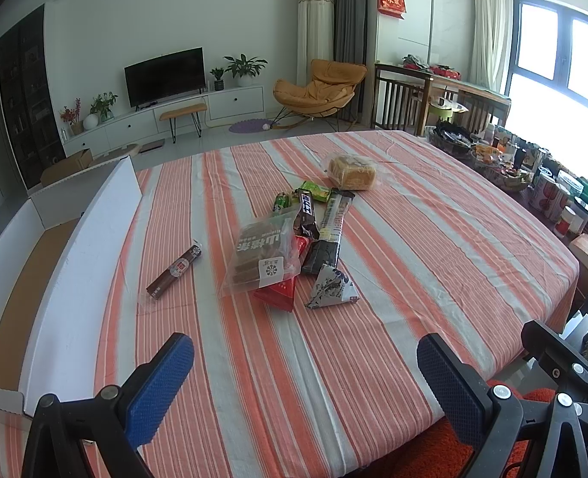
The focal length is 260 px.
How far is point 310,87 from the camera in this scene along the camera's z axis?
2211 millimetres

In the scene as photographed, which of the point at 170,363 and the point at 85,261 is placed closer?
the point at 170,363

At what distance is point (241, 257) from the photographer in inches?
12.13

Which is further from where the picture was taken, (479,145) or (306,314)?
(479,145)

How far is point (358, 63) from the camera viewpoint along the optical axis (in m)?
2.167

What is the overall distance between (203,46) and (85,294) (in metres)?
2.944

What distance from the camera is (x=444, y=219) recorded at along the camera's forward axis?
1.352 ft

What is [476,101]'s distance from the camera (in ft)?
7.577

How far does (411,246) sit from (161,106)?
2.827m

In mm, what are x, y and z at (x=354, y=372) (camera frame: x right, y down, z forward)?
(56, 125, 223)

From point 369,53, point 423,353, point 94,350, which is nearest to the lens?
point 423,353

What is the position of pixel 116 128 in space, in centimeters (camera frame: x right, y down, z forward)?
(-189.7, -121.1, 218.1)

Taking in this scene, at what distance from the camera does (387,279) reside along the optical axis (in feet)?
1.023

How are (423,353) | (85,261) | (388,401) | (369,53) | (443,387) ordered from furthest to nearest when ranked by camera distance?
(369,53) → (85,261) → (388,401) → (423,353) → (443,387)

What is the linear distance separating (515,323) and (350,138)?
2.084 ft

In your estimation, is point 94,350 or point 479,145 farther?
point 479,145

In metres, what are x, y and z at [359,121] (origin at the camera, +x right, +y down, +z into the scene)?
(0.669, -1.243, 2.528)

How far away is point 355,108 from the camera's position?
2.468 metres

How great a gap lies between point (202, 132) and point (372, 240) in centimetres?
262.6

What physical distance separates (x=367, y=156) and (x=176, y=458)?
2.182 ft

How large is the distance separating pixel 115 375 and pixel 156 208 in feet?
1.070

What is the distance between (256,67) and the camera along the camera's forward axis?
2415 millimetres

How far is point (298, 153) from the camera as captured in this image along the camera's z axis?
0.622 meters
